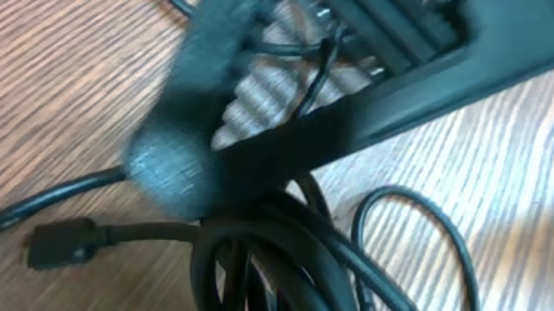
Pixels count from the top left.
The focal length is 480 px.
The range from the camera to the connector at [64, 243] is seventeen centimetres.
